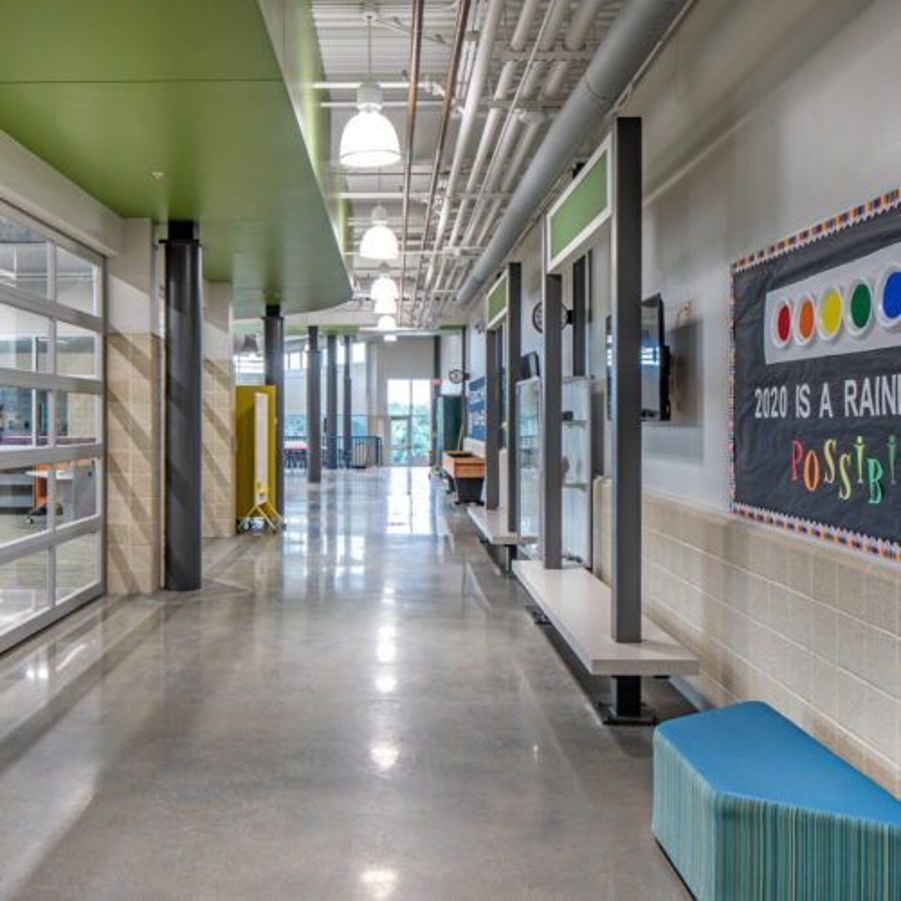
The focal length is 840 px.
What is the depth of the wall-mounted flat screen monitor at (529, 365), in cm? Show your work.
Opposite edges: (529, 352), (529, 379)
True size ≈ 34.4 cm
Size in pixels = 379 - 352 = 27 px
Depth = focal length × true size / size in pixels = 840 × 34.4 / 27 = 1070.2 cm
